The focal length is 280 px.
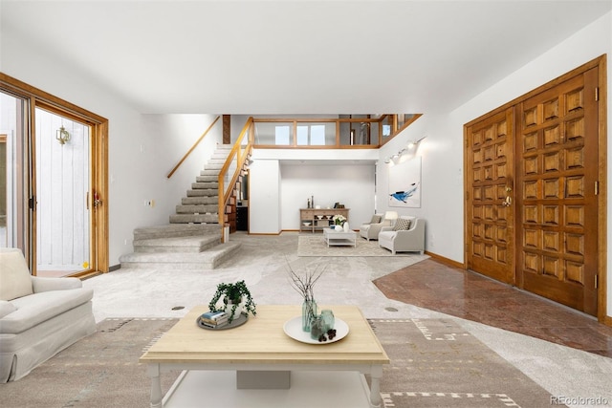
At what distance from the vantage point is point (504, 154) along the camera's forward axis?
3824mm

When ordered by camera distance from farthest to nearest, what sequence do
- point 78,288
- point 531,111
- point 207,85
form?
point 207,85, point 531,111, point 78,288

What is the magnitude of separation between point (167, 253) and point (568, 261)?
5547mm

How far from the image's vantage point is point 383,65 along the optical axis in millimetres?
3402

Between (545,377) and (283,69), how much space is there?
3.75 meters

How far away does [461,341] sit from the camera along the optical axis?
7.23 feet

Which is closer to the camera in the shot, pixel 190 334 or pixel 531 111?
pixel 190 334

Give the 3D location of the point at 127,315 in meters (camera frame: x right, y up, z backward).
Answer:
(-1.76, -1.10, -2.73)

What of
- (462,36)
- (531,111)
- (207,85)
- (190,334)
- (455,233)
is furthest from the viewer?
(455,233)

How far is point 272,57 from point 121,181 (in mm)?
3444

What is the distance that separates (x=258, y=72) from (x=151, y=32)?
1244mm

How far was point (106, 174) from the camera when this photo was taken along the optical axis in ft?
14.4

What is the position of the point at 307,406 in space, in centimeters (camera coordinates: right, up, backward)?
(1, -97, -133)

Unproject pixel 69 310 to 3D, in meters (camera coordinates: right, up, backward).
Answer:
(-1.82, -0.82, -2.14)

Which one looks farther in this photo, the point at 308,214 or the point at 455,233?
the point at 308,214

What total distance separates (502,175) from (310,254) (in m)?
3.68

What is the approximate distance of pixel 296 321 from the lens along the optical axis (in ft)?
5.32

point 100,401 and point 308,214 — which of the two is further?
point 308,214

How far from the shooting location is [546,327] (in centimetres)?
248

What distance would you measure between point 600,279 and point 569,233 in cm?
51

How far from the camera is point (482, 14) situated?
8.14 ft

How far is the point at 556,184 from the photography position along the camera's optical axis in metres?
3.02

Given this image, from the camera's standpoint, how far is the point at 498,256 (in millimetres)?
3955
